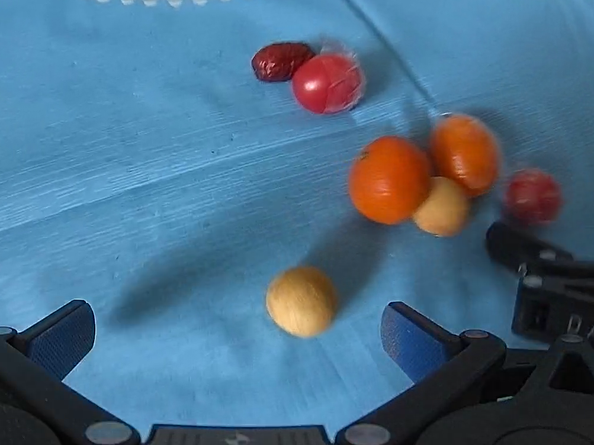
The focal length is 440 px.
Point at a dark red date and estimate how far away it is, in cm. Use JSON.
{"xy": [281, 60], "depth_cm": 20.5}
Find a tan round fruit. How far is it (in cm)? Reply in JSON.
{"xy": [301, 302], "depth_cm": 14.8}
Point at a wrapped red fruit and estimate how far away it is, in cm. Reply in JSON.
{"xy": [533, 196], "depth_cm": 17.6}
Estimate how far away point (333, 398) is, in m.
0.15
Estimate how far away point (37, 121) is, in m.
0.20
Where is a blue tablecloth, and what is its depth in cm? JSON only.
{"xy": [76, 171], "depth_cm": 18.5}
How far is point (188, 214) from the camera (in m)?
0.18
